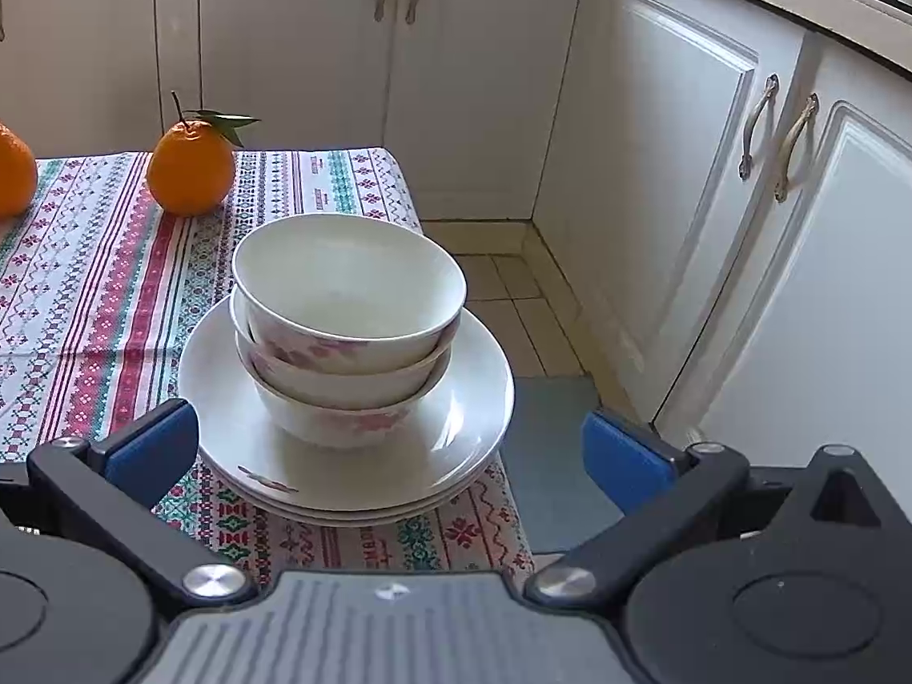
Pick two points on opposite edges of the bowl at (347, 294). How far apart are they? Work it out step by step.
Real span ≈ 10.5 cm
Edges: (243, 293), (465, 293)
Apparent span = 465 - 243 = 222 px
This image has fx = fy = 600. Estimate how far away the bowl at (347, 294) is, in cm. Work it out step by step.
Depth = focal length * real span / apparent span = 600 * 10.5 / 222 = 28.4 cm
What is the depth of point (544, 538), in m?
0.856
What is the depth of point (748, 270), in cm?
69.2
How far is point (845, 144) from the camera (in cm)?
51.0
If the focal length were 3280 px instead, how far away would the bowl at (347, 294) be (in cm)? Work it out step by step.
Depth = focal length * real span / apparent span = 3280 * 10.5 / 222 = 155.1 cm
